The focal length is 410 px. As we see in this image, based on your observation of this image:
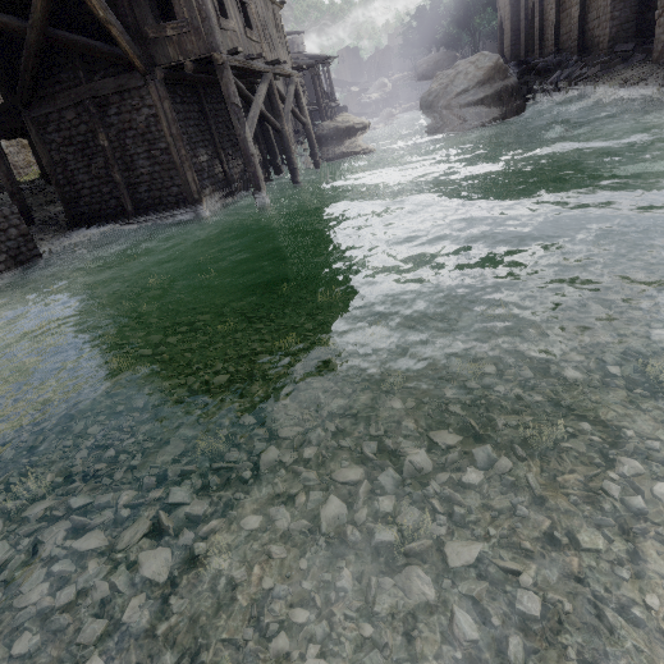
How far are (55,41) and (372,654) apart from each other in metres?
16.0

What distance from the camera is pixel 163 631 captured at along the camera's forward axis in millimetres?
2699

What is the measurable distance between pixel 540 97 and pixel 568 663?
28.5 m

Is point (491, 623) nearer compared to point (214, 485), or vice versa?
point (491, 623)

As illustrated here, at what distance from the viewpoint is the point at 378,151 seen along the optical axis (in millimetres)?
21845

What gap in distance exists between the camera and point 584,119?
15462 mm

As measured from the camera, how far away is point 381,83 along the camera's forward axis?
64.6m

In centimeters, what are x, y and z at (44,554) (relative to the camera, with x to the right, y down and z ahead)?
(-229, 176, 334)

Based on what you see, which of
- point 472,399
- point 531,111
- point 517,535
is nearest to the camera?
point 517,535

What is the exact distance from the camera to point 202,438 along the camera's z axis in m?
4.12

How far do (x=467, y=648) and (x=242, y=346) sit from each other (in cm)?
417

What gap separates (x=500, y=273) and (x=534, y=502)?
4.09m

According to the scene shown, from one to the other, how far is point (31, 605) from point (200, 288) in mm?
5878

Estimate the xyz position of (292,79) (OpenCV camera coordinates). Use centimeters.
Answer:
(-193, -1239, 1948)

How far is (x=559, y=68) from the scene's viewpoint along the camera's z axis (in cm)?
2729

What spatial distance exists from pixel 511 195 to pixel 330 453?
8.76 m

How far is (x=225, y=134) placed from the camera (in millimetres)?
16546

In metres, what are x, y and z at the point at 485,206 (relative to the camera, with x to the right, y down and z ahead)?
(3.60, -2.96, 9.46)

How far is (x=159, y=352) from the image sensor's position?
19.6 ft

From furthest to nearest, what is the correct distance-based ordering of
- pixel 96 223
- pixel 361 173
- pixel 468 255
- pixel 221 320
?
pixel 361 173, pixel 96 223, pixel 468 255, pixel 221 320

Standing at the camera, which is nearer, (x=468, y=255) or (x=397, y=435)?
(x=397, y=435)

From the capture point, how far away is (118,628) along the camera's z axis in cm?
276
